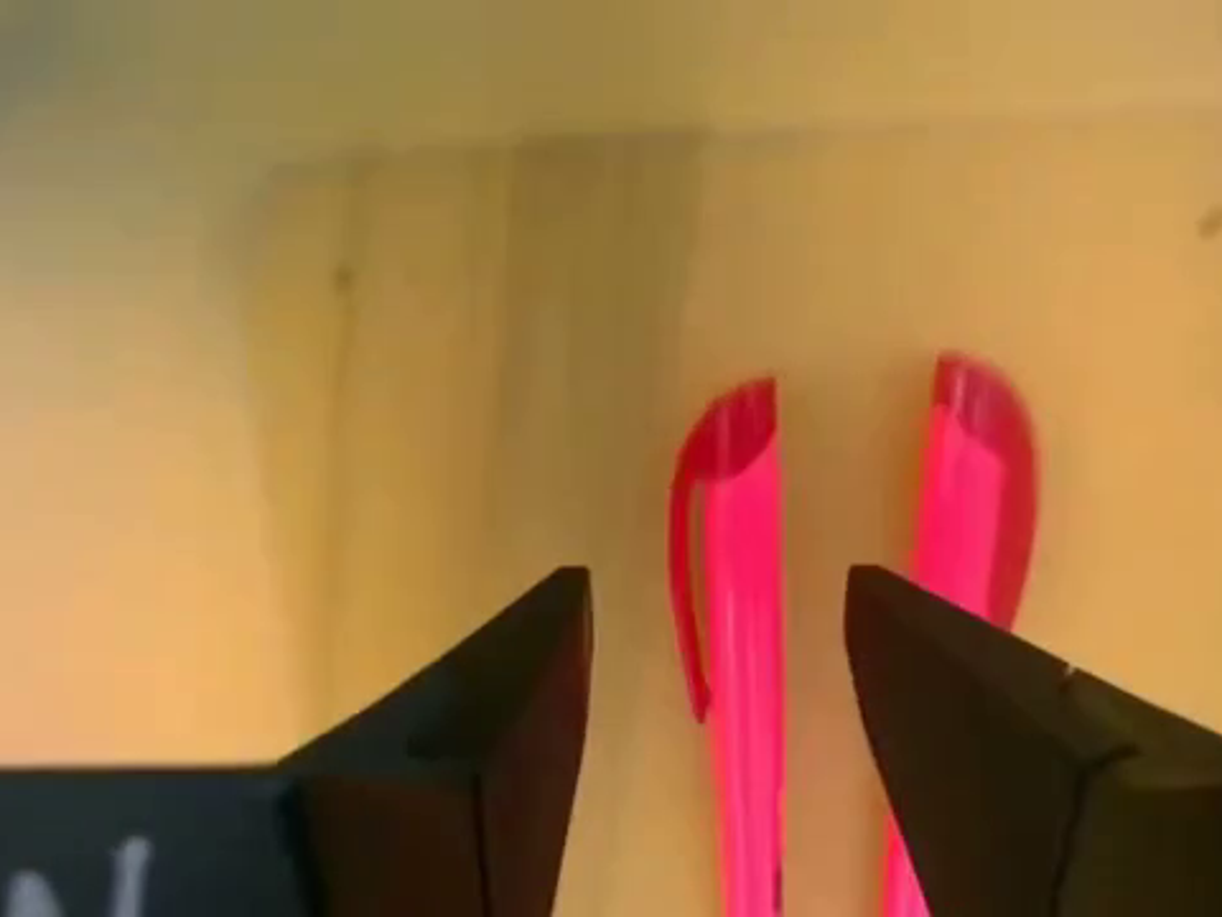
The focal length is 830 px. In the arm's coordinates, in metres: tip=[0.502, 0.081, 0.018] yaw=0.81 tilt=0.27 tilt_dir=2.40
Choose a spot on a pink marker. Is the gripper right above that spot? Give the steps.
Pink marker: at (731, 449)
Where the gripper would land: (718, 581)
Gap right in the image ≈ 0.003 m
Gap up in the image ≈ 0.020 m
Image right, in the arm's axes = (cos(yaw), sin(yaw)) = (cos(0.81), sin(0.81)) = (0.689, 0.724)
Image up, in the arm's axes = (-sin(yaw), cos(yaw)) = (-0.724, 0.689)
Move = gap right × image right + gap up × image up = 0.003 × (0.689, 0.724) + 0.020 × (-0.724, 0.689) = (-0.012, 0.016) m
New position = tip + move = (0.502, 0.081) + (-0.012, 0.016) = (0.490, 0.097) m
Distance to move = √((-0.012)² + 0.016²) = 0.02000 m
Lined up (within 0.02 m)? 0.02000 ≥ 0.02, so no
